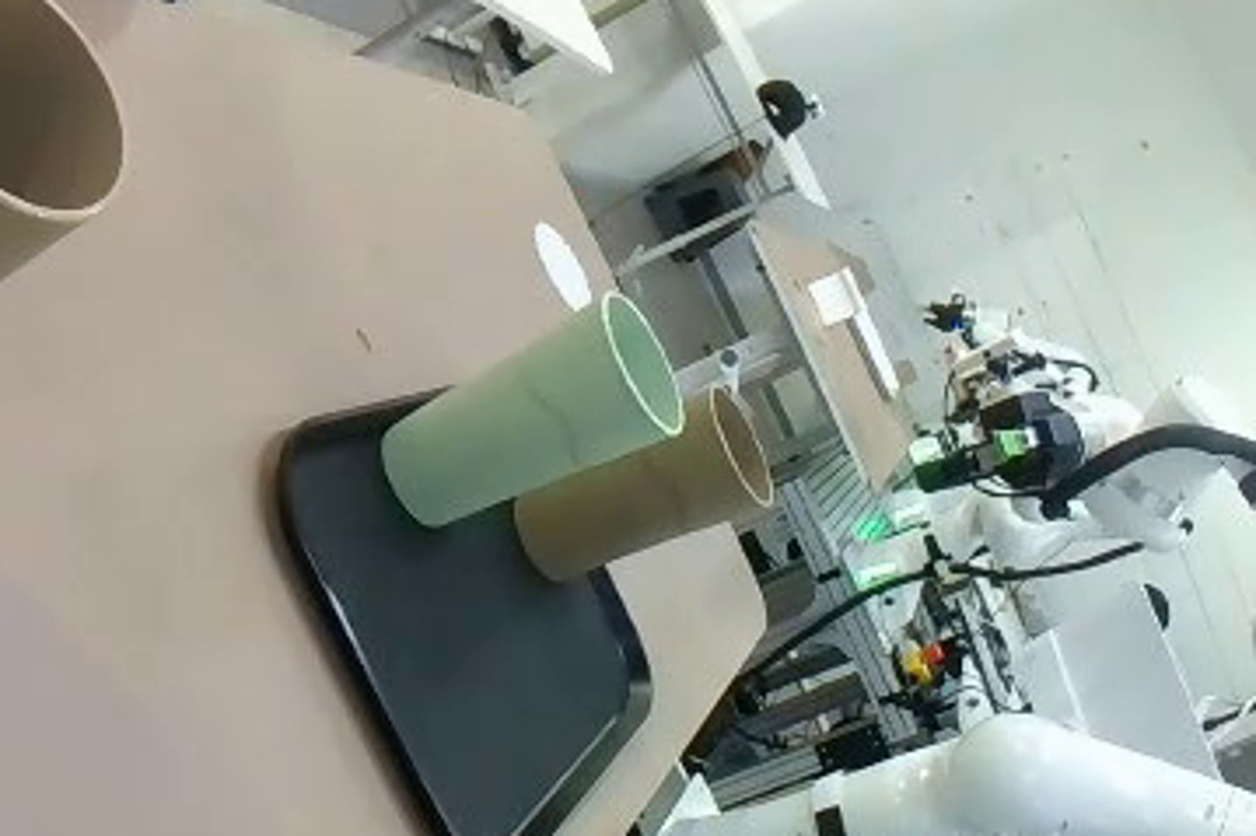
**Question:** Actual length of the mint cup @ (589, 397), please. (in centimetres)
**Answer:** 17.0

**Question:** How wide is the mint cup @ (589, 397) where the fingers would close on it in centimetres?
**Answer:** 6.8

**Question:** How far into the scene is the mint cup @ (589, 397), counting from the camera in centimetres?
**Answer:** 64.6

